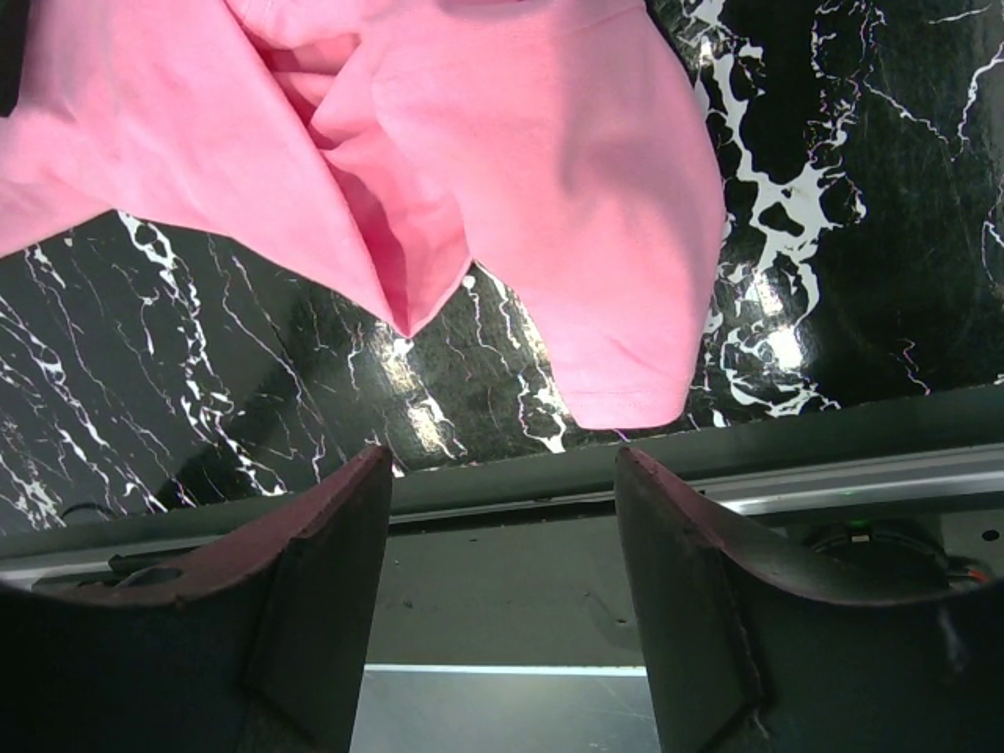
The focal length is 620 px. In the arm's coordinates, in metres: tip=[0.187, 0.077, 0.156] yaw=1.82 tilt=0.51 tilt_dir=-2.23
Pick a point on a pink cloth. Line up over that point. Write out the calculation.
Pink cloth: at (284, 93)
Where the gripper would land: (600, 302)
Gap right in the picture: about -0.140 m
Gap up in the picture: about 0.077 m
Picture right, in the arm's axes = (cos(yaw), sin(yaw)) = (cos(1.82), sin(1.82)) = (-0.247, 0.969)
Picture up, in the arm's axes = (-sin(yaw), cos(yaw)) = (-0.969, -0.247)
Move = gap right * picture right + gap up * picture up = -0.140 * (-0.247, 0.969) + 0.077 * (-0.969, -0.247) = (-0.040, -0.155) m
New position = tip + move = (0.187, 0.077) + (-0.040, -0.155) = (0.147, -0.078) m
Distance to move = sqrt((-0.040)^2 + (-0.155)^2) = 0.160 m
Already lined up (within 0.02 m)? 0.160 >= 0.02, so no
